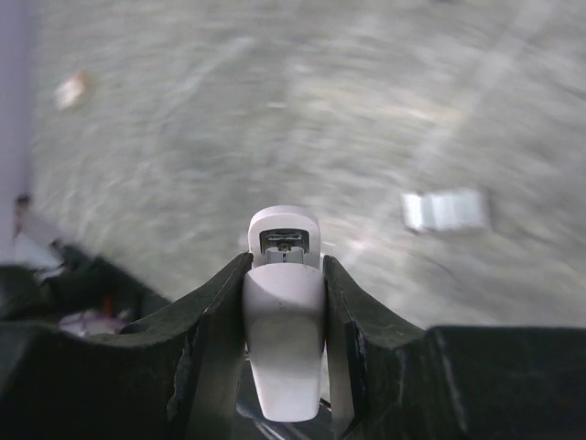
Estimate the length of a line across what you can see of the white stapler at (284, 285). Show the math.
Physical span ≈ 9.6 cm
Endpoints: (284, 205), (284, 422)
Span in the image = 422 - 205 = 217 px
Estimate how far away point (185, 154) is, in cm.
41.0
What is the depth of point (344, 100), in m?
0.298
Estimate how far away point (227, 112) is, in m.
0.369
